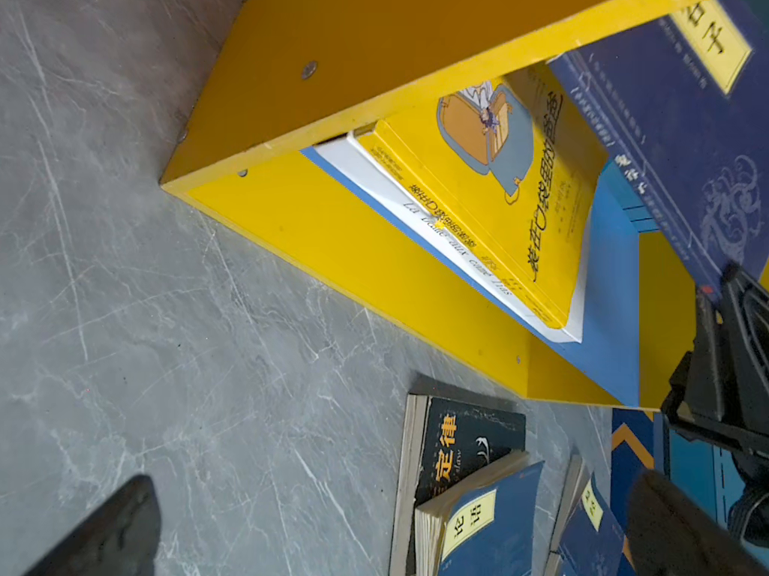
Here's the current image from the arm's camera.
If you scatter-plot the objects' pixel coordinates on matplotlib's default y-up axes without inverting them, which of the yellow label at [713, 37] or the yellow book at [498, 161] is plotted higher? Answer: the yellow book
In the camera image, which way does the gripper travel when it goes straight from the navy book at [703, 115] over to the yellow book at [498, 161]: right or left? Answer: left
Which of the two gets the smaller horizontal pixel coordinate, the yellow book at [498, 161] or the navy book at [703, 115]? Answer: the yellow book
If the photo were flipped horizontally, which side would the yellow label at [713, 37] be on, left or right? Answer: left
